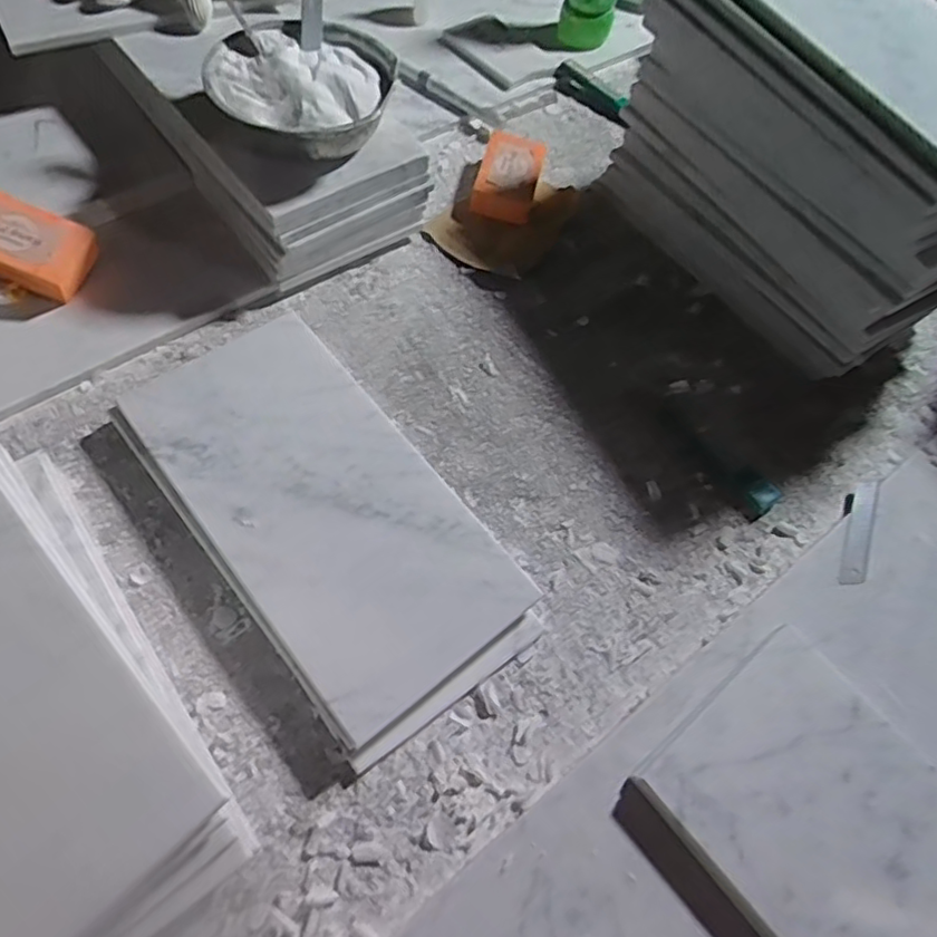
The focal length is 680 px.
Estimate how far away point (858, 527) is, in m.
0.52
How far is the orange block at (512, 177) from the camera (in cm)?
66.3
